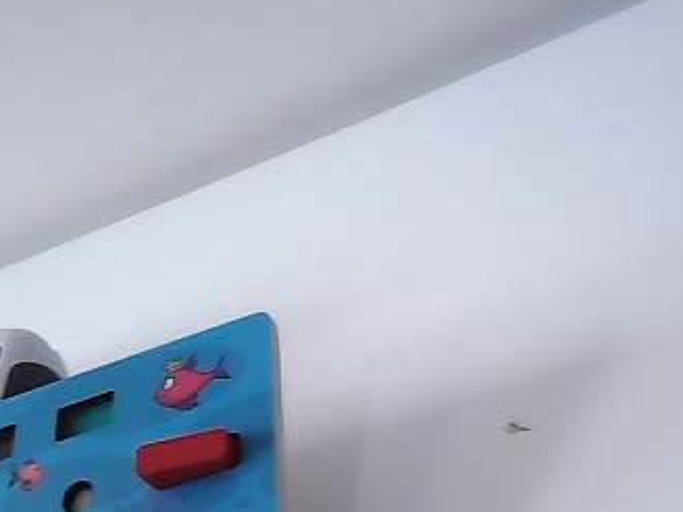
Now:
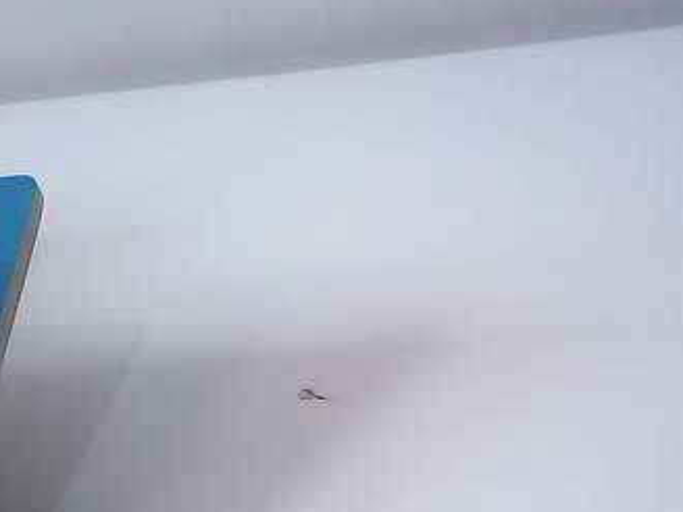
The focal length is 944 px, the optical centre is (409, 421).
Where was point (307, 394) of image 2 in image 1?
[512, 428]
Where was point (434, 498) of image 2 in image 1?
[641, 506]
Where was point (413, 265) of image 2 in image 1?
[578, 280]
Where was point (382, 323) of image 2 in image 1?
[563, 345]
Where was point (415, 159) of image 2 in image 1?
[558, 165]
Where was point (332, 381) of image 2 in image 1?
[532, 411]
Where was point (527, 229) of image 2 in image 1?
[676, 219]
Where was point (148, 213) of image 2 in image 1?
[341, 277]
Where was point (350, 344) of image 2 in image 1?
[540, 372]
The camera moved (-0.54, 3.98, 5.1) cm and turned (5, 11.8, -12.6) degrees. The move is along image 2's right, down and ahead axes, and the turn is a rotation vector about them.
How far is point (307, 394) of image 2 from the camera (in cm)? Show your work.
In image 1: (512, 428)
Lens distortion: small
Without the rotation = (512, 428) rotated by (-5, -11.8, 12.6) degrees = (305, 511)
Shift in y = 511 − 394 = 117 px
Pixels from centre = 511 − 421 = 90 px
Depth = (focal length × move down − pixels from centre × move ahead) ÷ shift = (944 × 3.98 − 90 × 5.1) ÷ 117 = (3757.12 − 459) ÷ 117 = 3298.12 ÷ 117 = 28.2 cm
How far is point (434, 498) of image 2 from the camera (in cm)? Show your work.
In image 1: (641, 506)
Lens distortion: small
Without the rotation = (641, 506) rotated by (-5, -11.8, 12.6) degrees = (413, 613)
Shift in y = 613 − 498 = 115 px
Pixels from centre = 613 − 421 = 192 px
Depth = (focal length × move down − pixels from centre × move ahead) ÷ shift = (944 × 3.98 − 192 × 5.1) ÷ 115 = (3757.12 − 979.2) ÷ 115 = 2777.92 ÷ 115 = 24.2 cm
